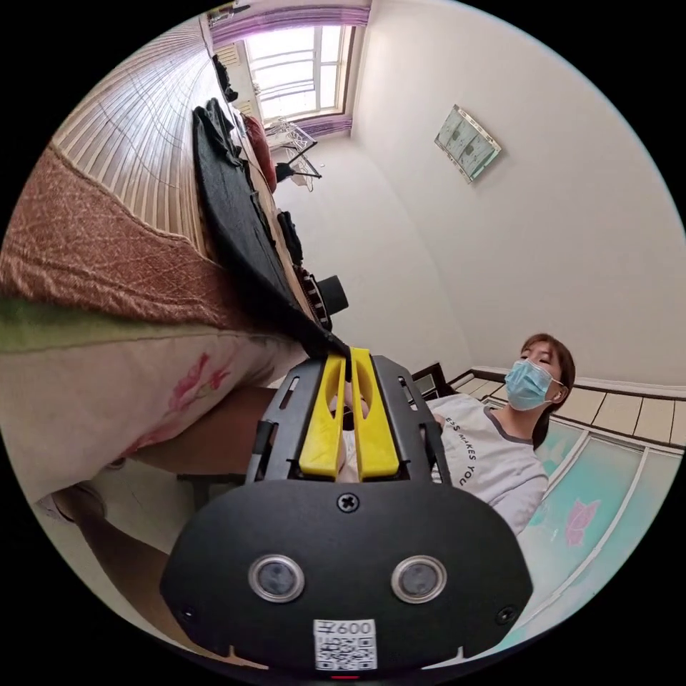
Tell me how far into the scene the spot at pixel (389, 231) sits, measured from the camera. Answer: 3.48 meters
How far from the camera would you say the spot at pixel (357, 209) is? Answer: 3.44 meters
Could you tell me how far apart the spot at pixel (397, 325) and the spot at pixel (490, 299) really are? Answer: 1.71 meters
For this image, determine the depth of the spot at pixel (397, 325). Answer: 3.70 meters
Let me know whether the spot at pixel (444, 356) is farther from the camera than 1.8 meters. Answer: yes
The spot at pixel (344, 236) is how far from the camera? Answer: 3.51 meters
